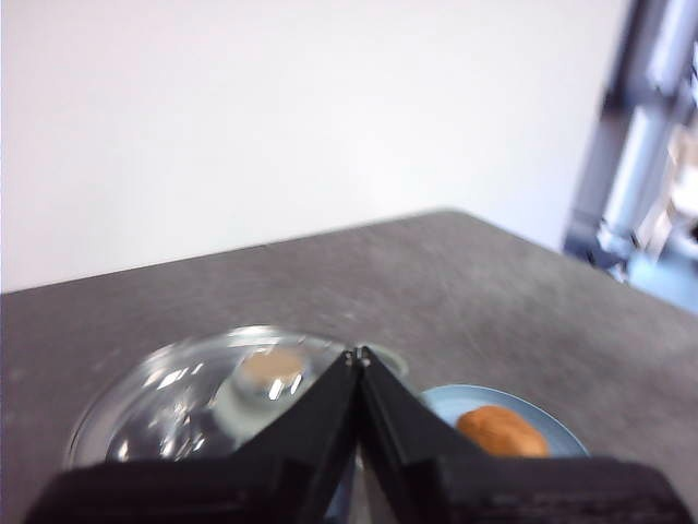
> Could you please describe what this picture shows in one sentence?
A dark gripper reaches over a dark grey table holding a shiny silver lid with a knob and a blue plate with an orange-brown item on it, with a white wall behind.
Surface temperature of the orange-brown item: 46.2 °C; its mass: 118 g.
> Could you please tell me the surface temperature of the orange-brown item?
The surface temperature of the orange-brown item is 46.2 °C.
> Compare the lid at 187,394 with the spot at pixel 668,354: which one is closer to the camera?
lid at 187,394
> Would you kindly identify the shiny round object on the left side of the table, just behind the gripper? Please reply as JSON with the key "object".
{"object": "silver lid with a knob"}
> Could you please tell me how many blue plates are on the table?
There is one blue plate on the table.
